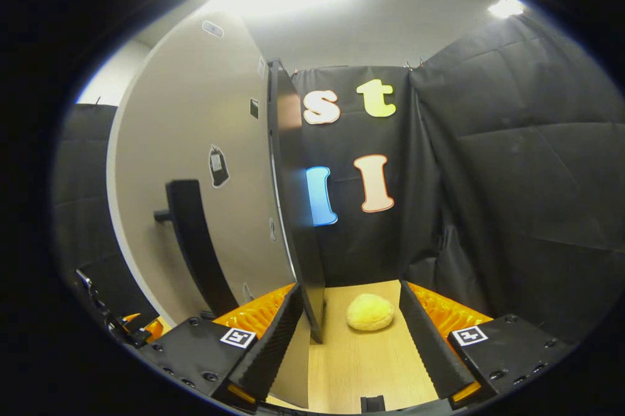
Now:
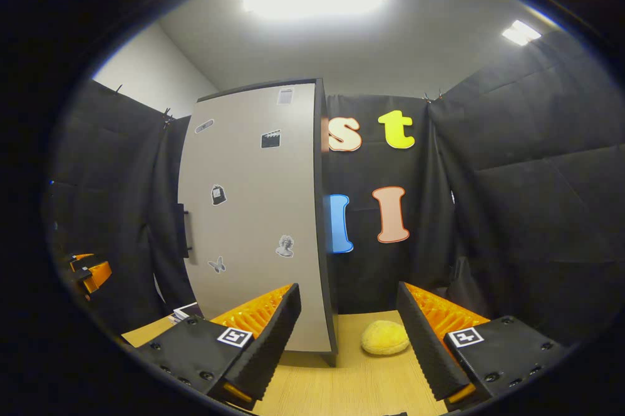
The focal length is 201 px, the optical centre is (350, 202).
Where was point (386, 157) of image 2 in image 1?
[366, 127]
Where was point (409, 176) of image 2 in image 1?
[391, 144]
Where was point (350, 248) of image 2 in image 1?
[334, 219]
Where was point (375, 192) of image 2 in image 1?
[356, 162]
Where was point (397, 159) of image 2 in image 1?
[378, 127]
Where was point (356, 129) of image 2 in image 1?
[334, 100]
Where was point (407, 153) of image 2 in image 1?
[388, 121]
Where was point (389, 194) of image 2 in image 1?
[371, 162]
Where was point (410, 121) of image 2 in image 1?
[391, 89]
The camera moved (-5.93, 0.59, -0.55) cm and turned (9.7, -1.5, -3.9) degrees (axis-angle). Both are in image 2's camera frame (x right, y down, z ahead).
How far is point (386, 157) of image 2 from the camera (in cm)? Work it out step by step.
Match in image 1: (366, 127)
Lens distortion: too large to triangulate
Depth ≈ 101.8 cm
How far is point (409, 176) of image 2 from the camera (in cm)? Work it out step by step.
Match in image 1: (391, 144)
Lens distortion: too large to triangulate
Depth ≈ 101.2 cm
